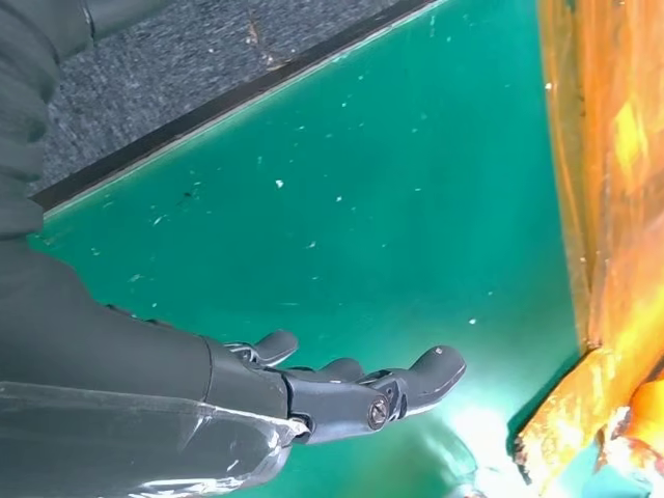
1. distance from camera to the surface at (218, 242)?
From the viewpoint of this photo, the surface at (218, 242) is 19.4 cm away.
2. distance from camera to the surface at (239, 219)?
From the viewpoint of this photo, the surface at (239, 219) is 19.5 cm away.
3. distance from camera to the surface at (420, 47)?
From the viewpoint of this photo, the surface at (420, 47) is 21.6 cm away.
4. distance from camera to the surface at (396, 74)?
From the viewpoint of this photo, the surface at (396, 74) is 21.4 cm away.
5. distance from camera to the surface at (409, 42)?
From the viewpoint of this photo, the surface at (409, 42) is 21.2 cm away.
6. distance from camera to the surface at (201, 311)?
From the viewpoint of this photo, the surface at (201, 311) is 19.9 cm away.
